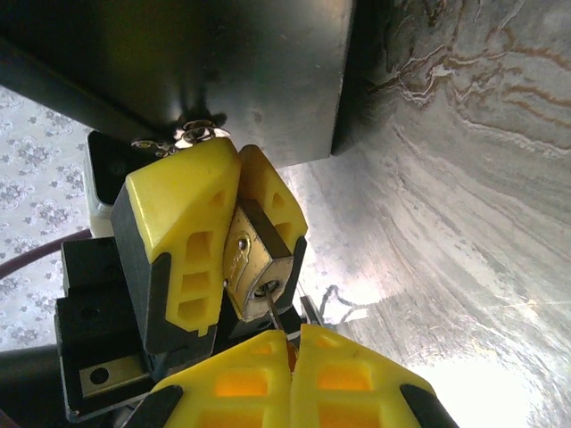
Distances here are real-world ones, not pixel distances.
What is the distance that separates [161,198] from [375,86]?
0.107 m

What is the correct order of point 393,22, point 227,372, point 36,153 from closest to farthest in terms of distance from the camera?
point 227,372 → point 393,22 → point 36,153

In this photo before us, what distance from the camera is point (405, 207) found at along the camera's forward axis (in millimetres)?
149

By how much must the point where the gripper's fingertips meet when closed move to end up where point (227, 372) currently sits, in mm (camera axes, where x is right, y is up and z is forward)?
(-13, 3, -22)

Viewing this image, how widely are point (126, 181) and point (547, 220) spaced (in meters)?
0.119

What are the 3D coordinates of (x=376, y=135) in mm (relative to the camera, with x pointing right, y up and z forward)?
(42, 38, 165)

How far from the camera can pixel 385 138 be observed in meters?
0.155

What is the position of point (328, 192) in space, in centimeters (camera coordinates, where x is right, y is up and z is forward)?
(3.3, 1.8, 27.4)

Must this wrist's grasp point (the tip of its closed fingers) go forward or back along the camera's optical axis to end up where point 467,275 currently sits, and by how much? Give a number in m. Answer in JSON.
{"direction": "forward", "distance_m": 0.021}

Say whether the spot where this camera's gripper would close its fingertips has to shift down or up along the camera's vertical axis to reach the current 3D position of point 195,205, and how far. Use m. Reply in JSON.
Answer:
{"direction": "up", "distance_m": 0.038}

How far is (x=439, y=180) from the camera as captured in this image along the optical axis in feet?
0.394

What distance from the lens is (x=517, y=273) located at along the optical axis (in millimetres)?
92

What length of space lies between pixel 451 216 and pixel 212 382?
3.61 inches

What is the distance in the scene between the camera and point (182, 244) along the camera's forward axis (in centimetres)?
10.2

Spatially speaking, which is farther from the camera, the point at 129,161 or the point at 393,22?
the point at 129,161

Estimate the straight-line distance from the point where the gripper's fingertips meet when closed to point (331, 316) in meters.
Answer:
0.278

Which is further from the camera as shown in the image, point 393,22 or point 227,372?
point 393,22

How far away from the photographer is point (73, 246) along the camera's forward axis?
0.144 metres

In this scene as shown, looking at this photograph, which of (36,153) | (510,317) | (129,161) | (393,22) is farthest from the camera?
(36,153)

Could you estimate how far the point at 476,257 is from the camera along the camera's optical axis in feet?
0.353

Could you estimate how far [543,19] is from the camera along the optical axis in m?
0.072

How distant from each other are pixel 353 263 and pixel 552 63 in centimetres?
18.5

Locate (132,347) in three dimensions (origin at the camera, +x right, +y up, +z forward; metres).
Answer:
(-0.061, -0.053, 0.137)

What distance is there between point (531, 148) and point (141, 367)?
5.71 inches

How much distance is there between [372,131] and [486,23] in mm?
82

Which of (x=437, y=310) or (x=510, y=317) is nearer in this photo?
(x=510, y=317)

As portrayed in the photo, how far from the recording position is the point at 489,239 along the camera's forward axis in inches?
3.96
